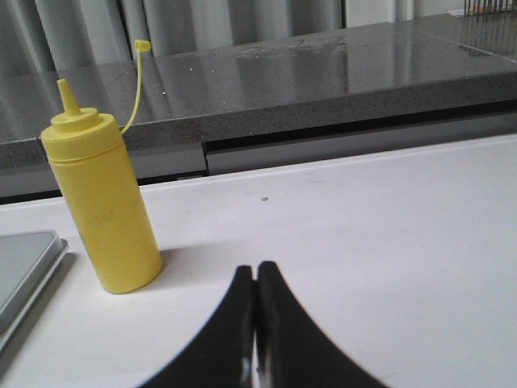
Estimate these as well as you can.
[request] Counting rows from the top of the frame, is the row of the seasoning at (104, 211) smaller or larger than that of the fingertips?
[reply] smaller
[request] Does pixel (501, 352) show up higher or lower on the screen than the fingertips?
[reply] lower
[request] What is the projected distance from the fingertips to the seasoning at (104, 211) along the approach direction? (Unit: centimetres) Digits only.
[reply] 20.7
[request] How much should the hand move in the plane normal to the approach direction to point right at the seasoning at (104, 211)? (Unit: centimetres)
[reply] left 13.1, then down 6.7
